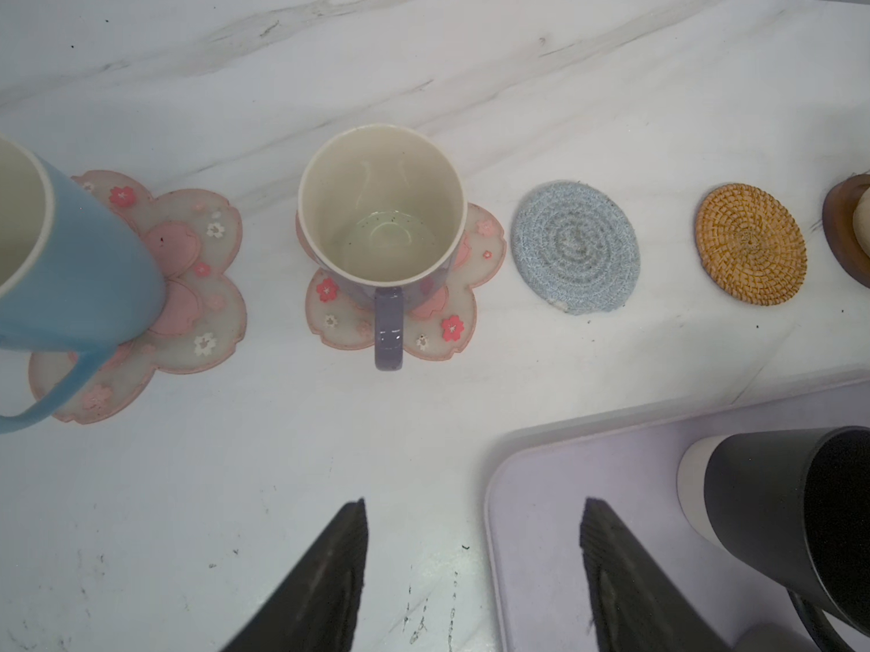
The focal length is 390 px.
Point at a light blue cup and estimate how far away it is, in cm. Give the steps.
Location: (45, 278)
Endpoints: (46, 163), (46, 416)
Span in the image = 416 - 163 = 253 px
Actual span ~ 10.7 cm
Distance = focal length * actual span / span in the image = 390 * 10.7 / 253 = 16.5 cm
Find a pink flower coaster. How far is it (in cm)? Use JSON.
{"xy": [187, 225], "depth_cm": 26.8}
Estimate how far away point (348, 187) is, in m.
0.239
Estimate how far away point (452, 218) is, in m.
0.225
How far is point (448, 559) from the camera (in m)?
0.246
